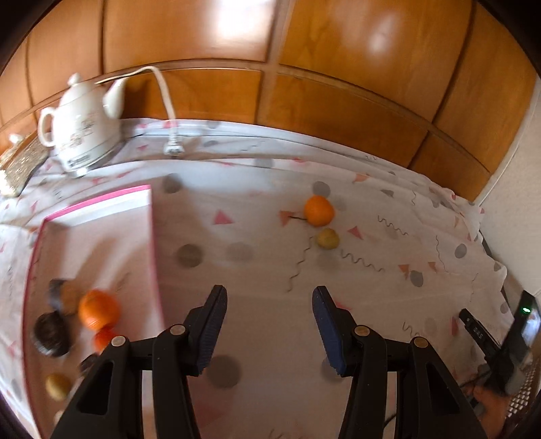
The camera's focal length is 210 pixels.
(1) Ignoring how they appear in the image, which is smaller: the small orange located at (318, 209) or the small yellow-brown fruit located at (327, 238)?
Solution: The small yellow-brown fruit
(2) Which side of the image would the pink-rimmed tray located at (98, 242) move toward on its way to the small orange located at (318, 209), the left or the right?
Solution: Right
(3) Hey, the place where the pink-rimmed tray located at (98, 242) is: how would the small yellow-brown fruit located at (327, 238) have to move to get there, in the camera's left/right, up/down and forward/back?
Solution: Left 26.9 cm, down 0.5 cm and back 5.2 cm
